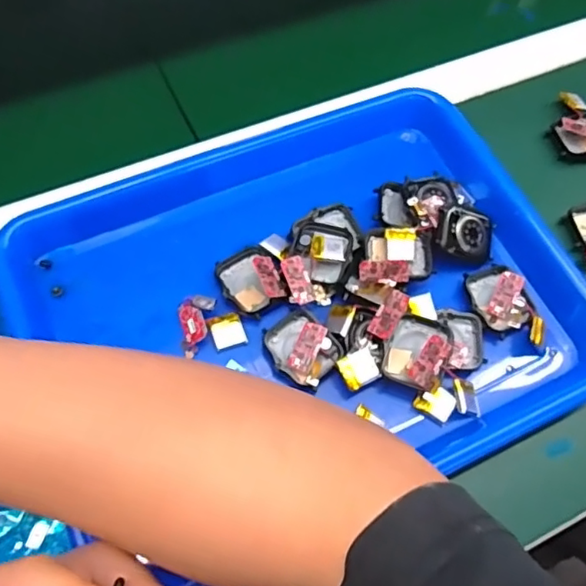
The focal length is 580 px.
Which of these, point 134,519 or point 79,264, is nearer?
point 134,519

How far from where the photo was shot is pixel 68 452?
0.180 meters

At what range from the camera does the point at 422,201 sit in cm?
38.5

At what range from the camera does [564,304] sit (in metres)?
0.390

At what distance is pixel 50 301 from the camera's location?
36.2cm

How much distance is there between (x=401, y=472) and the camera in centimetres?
19.5

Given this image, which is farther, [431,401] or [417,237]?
[417,237]

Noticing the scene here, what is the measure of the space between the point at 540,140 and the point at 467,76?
8.1 centimetres

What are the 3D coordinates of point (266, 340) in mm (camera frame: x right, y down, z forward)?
(-16, 29, 355)

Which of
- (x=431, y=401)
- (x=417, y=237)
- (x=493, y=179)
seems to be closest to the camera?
(x=431, y=401)

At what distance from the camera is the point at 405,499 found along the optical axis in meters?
0.184

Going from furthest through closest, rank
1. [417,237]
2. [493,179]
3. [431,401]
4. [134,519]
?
[493,179] → [417,237] → [431,401] → [134,519]

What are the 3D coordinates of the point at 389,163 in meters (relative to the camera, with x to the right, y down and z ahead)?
(0.074, -0.099, 0.444)

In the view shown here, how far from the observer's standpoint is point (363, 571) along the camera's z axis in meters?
0.171

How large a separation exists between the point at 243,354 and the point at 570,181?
27.8cm

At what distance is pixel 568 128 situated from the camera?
450 millimetres

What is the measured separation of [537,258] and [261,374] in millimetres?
209

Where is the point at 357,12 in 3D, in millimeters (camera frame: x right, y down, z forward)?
(58, -251, 521)

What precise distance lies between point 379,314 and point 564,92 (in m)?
0.263

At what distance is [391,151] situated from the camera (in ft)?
1.451

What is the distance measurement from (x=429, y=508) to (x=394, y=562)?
0.073 ft

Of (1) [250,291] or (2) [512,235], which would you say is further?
(2) [512,235]

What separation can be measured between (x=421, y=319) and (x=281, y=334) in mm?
86
